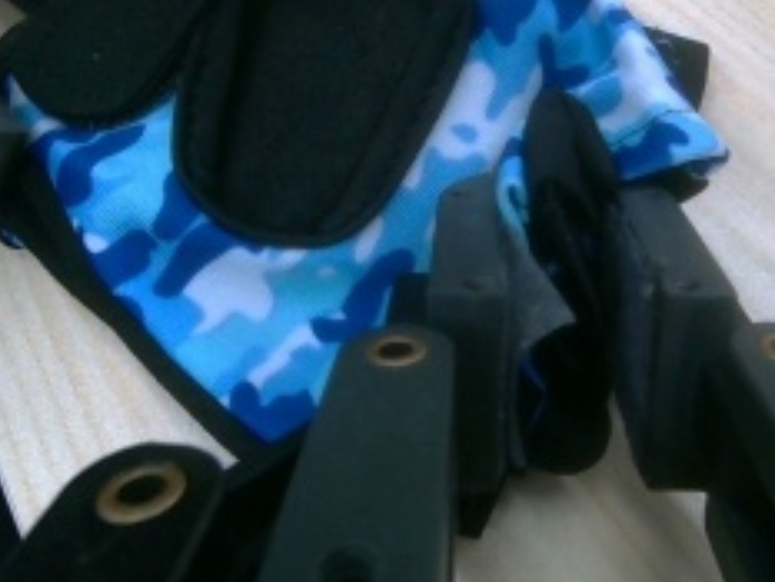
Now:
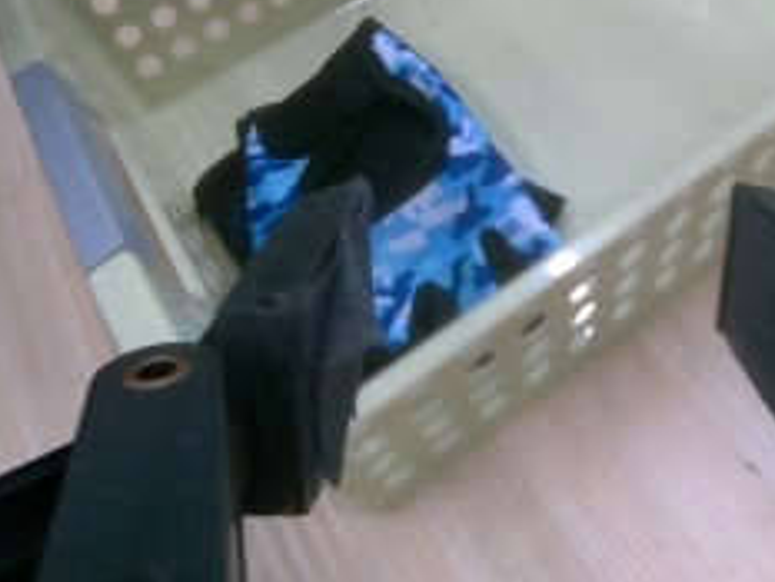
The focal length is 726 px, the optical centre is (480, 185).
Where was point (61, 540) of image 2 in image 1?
on the gripper
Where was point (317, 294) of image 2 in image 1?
on the gripper
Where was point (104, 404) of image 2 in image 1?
on the gripper
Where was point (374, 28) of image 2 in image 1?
out of view
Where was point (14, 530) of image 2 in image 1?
on the gripper
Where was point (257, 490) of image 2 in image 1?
on the gripper
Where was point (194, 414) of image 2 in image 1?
on the gripper
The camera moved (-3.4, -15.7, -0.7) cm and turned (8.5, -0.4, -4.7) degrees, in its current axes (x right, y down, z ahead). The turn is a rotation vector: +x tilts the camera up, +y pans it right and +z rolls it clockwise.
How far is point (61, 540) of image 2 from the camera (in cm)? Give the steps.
In image 1: it moves with the camera, so can't triangulate
Estimated depth: about 4.8 cm
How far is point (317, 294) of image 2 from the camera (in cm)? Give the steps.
In image 1: it moves with the camera, so can't triangulate
Estimated depth: about 7.6 cm
